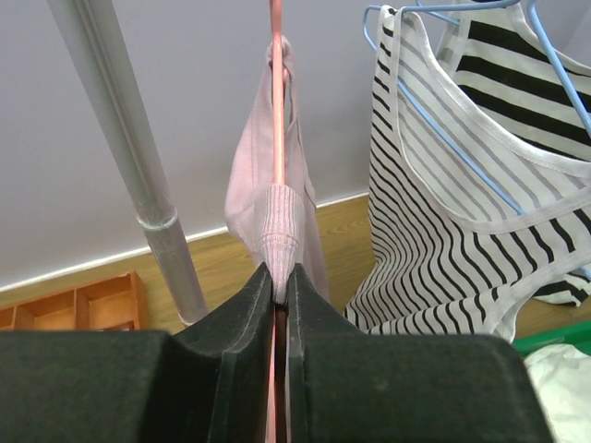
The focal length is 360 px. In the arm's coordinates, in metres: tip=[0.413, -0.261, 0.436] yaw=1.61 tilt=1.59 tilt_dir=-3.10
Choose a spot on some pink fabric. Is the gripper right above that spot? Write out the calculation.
Pink fabric: pixel (270, 216)
Spot straight below the gripper: (282, 271)
Error right in the image ≈ -0.005 m
Error up in the image ≈ 0.009 m
Image right, in the arm's axes = (cos(yaw), sin(yaw)) = (cos(1.61), sin(1.61)) = (-0.039, 0.999)
Image up, in the arm's axes = (-sin(yaw), cos(yaw)) = (-0.999, -0.039)
Move = error right · image right + error up · image up = -0.005 · (-0.039, 0.999) + 0.009 · (-0.999, -0.039) = (-0.009, -0.005) m
Goal = tip + move = (0.413, -0.261) + (-0.009, -0.005) = (0.404, -0.266) m
Length of the move = √((-0.009)² + (-0.005)²) = 0.010 m
Lined up (within 0.02 m)? 0.010 < 0.02, so yes
